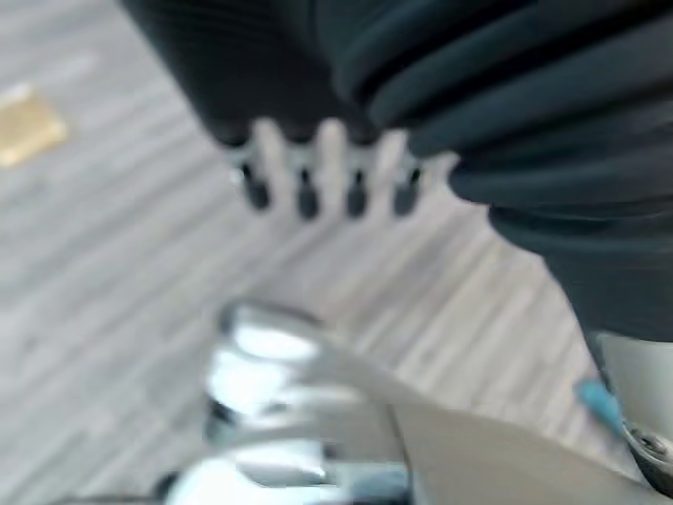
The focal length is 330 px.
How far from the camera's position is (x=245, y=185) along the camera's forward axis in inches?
6.08

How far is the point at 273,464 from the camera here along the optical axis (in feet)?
0.449

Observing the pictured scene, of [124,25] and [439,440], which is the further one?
[124,25]

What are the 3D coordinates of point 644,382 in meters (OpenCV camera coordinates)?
(0.112, 0.041, 0.123)

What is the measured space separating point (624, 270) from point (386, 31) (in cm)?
9.4

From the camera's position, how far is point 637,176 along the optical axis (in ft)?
0.204

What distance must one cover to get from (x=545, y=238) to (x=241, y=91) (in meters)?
0.102

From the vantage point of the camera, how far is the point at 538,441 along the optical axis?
0.149m

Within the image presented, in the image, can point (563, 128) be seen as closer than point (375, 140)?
Yes

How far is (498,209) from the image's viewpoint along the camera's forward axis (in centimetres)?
10.5

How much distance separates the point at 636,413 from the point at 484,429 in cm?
5.9

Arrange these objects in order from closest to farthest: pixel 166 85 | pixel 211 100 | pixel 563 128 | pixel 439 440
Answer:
pixel 563 128, pixel 211 100, pixel 439 440, pixel 166 85

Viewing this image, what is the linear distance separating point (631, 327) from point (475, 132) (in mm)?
97

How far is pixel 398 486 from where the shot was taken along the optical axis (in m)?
0.131

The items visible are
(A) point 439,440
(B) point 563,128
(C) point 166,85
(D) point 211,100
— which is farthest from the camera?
(C) point 166,85

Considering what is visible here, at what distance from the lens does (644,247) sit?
0.088 metres

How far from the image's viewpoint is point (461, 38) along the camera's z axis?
6.0cm

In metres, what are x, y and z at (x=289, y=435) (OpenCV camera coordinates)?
(-0.024, 0.073, 0.146)

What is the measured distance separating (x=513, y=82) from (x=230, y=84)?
73 mm

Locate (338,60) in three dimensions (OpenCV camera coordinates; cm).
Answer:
(-0.1, -4.7, 7.4)

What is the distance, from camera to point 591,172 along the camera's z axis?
71mm

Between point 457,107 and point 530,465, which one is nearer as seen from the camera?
point 457,107

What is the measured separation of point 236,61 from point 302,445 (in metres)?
0.140
